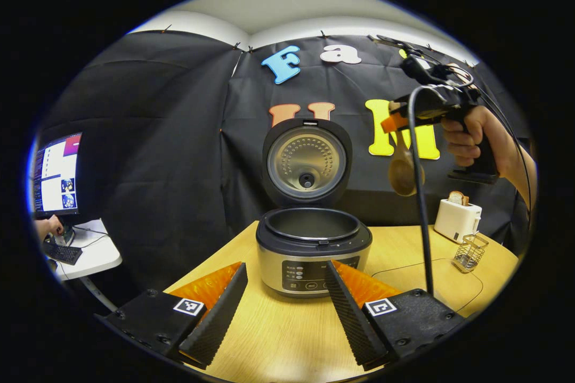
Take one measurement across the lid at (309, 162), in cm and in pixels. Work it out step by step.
True size ≈ 20.2 cm
Edges: (262, 161), (350, 163)
Size in the image = √((350 - 262)² + (163 - 161)²) = 88 px
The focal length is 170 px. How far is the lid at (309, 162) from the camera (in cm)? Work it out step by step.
Depth = focal length · true size / size in the image = 170 · 20.2 / 88 = 39.0 cm
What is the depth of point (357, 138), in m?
0.615
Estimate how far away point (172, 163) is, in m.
0.604
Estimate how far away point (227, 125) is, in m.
0.750
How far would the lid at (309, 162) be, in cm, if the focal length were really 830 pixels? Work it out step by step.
Depth = focal length · true size / size in the image = 830 · 20.2 / 88 = 190.5 cm
